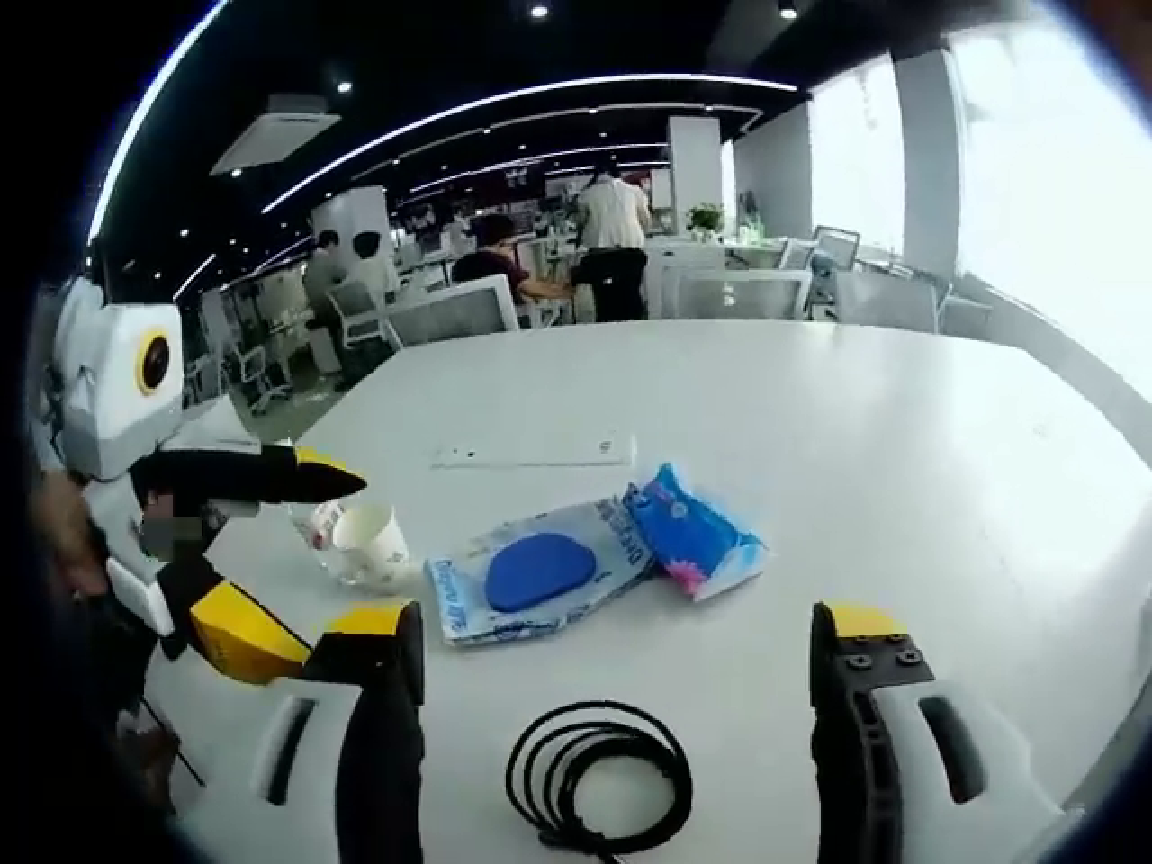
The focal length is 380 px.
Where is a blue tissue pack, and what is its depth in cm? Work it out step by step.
Location: (702, 549)
Opposite edges: (660, 564), (715, 510)
Apparent span = sqrt((715 - 660)^2 + (564 - 510)^2) = 77 px
Actual span ≈ 7.1 cm
Depth = focal length * actual span / apparent span = 380 * 7.1 / 77 = 35.0 cm
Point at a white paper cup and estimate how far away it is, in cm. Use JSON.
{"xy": [366, 535], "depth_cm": 33.2}
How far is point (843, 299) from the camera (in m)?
1.015
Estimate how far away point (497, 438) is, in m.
0.592
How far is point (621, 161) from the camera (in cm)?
476.5
